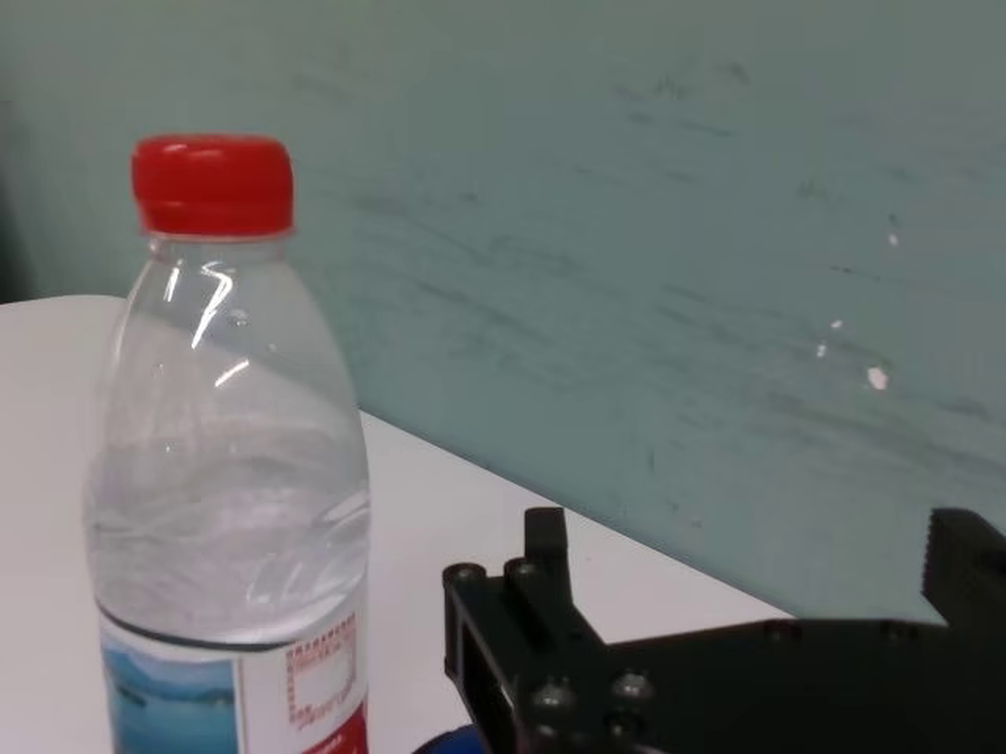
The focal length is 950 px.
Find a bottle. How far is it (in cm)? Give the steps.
Position in the image: (228, 494)
Edge pixels: (99, 444), (362, 444)
Apparent span = 362 - 99 = 263 px
True span ≈ 5.6 cm
Distance from the camera = focal length · true span / apparent span = 950 · 5.6 / 263 = 20.2 cm
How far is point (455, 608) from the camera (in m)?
0.146
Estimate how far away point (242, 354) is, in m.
0.201
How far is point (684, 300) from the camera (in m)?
0.464
